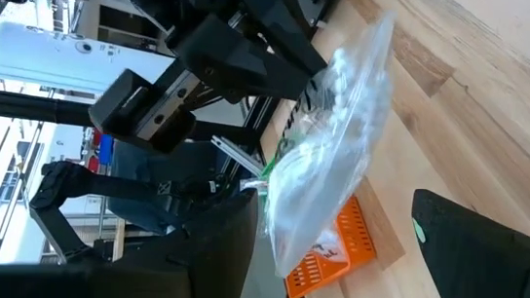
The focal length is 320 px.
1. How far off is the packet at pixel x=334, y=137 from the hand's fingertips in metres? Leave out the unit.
0.023
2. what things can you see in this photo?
a clear plastic bag with white stuff in it, an orange basket, black robot arms and grippers, and a wooden tabletop.
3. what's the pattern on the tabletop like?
wood grain in joined planks
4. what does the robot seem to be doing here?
it seems to be handling a clear plastic bag near an orange basket.
